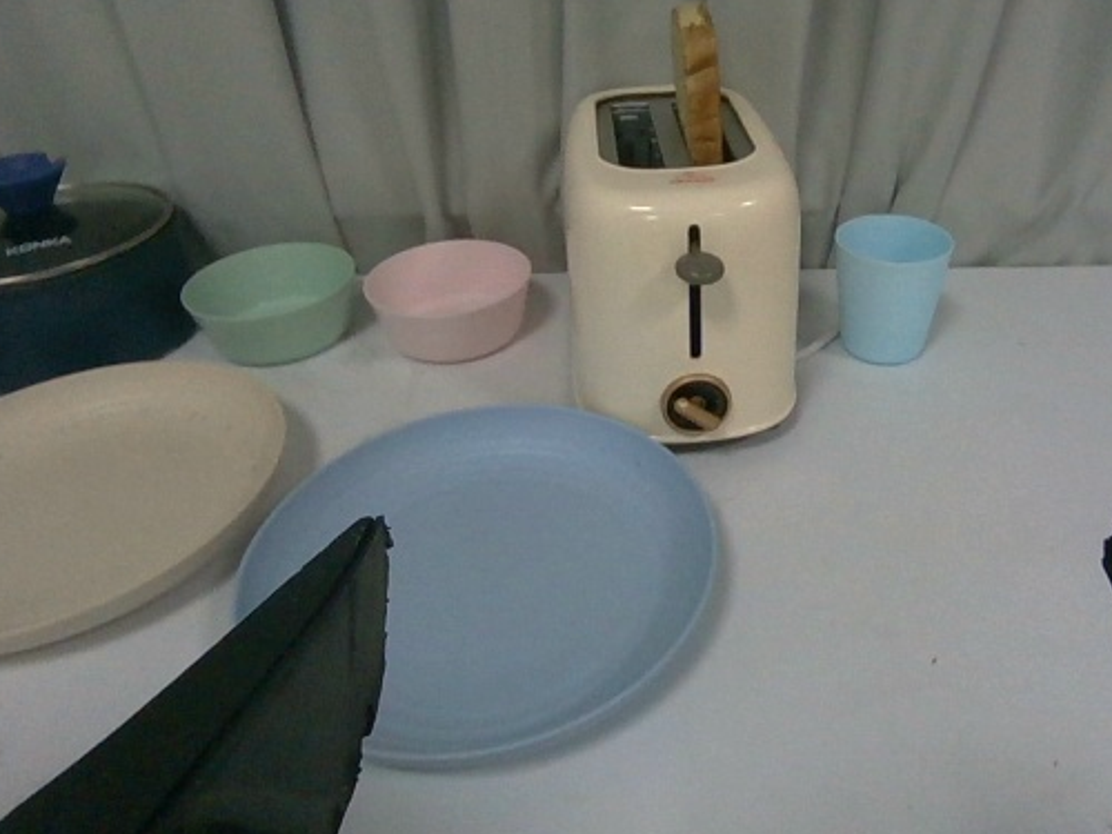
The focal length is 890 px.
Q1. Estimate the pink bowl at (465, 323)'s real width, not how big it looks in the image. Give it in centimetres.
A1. 11.3 centimetres

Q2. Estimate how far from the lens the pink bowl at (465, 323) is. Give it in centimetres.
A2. 59.8 centimetres

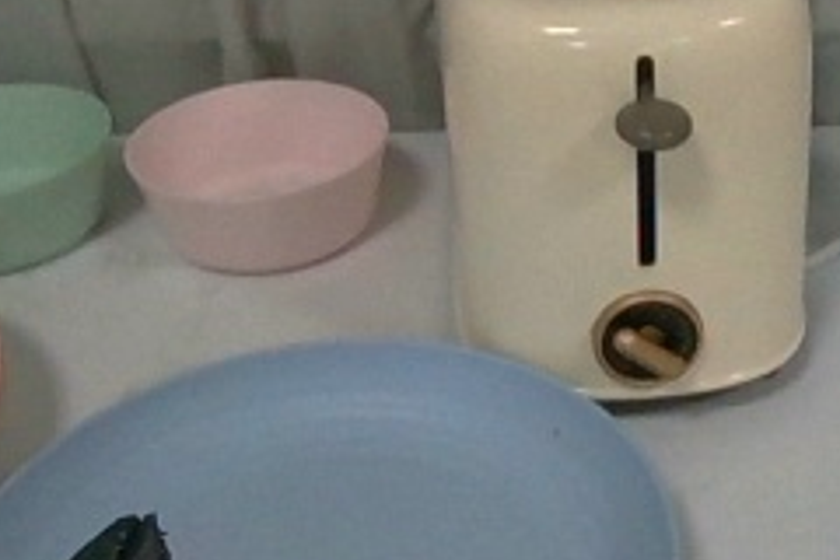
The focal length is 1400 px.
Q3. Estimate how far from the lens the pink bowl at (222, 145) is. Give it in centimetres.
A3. 67.5 centimetres

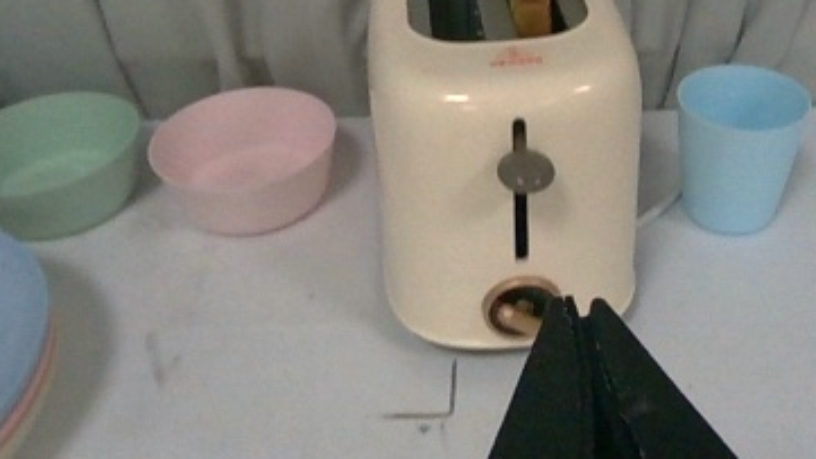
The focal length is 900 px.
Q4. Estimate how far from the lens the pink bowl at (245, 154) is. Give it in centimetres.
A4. 62.1 centimetres

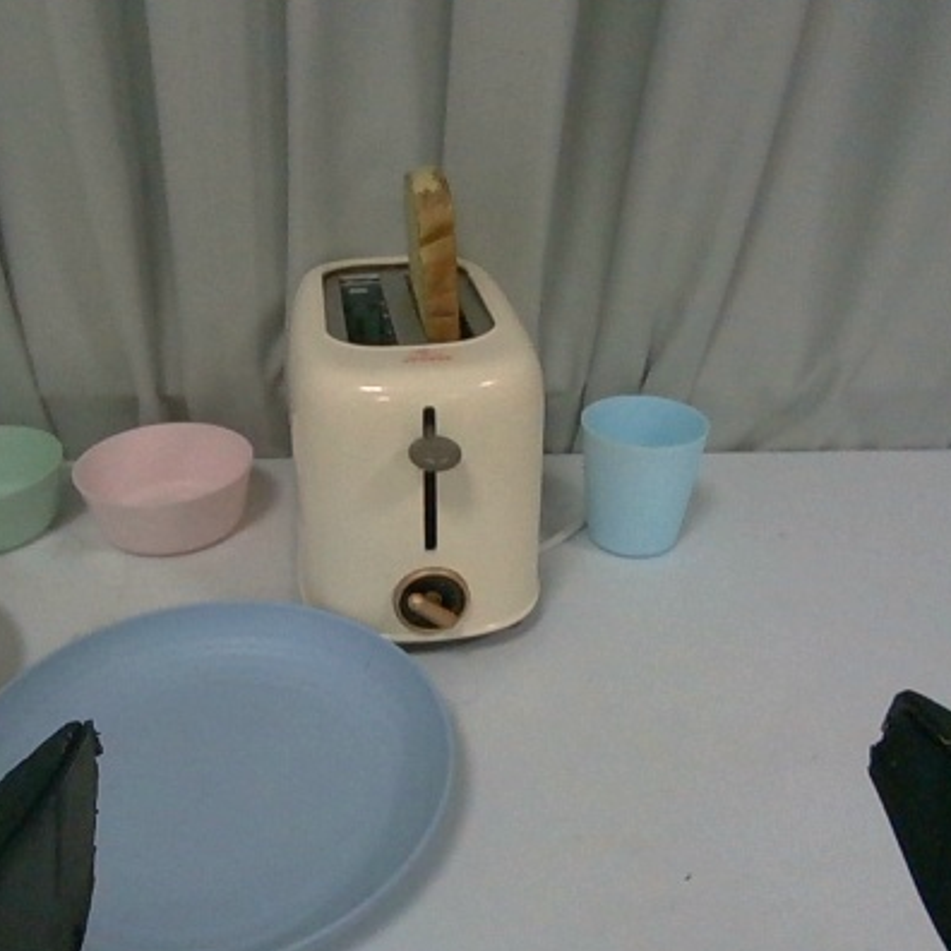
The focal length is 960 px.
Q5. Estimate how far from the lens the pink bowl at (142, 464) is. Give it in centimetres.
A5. 67.7 centimetres

